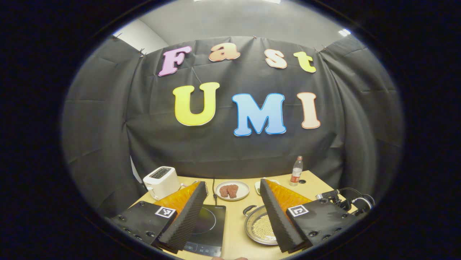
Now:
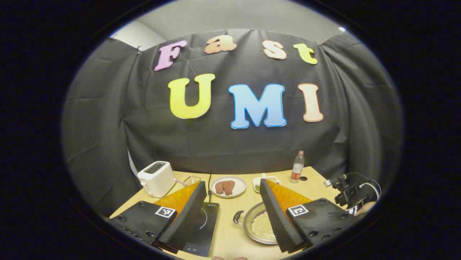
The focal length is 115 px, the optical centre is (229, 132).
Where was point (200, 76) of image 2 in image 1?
[205, 84]
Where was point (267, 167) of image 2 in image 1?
[268, 172]
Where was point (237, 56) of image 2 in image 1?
[240, 65]
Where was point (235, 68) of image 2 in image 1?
[238, 76]
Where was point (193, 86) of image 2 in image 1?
[198, 93]
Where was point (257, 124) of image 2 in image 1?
[258, 131]
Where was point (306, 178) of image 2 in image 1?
[305, 181]
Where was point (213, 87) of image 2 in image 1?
[217, 96]
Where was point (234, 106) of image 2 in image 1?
[237, 115]
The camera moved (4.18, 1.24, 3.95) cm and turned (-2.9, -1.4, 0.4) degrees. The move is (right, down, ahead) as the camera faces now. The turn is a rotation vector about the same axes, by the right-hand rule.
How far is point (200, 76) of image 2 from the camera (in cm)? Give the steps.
Match in image 1: (205, 84)
Lens distortion: too large to triangulate
Depth by eye ≈ 68.8 cm
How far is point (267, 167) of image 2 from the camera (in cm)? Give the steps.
Match in image 1: (268, 172)
Lens distortion: too large to triangulate
Depth by eye ≈ 77.1 cm
